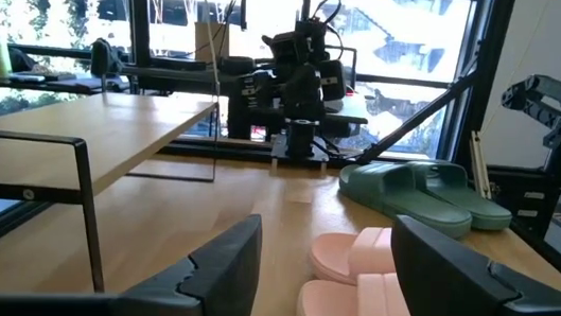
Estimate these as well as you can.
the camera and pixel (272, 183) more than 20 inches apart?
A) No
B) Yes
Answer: B
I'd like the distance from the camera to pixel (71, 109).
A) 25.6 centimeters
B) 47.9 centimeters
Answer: B
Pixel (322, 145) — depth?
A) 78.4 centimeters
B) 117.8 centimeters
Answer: A
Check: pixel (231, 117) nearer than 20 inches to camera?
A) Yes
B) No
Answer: B
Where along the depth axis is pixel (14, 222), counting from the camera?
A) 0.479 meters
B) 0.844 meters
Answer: A
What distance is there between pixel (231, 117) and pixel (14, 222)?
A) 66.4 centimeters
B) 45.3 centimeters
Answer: A
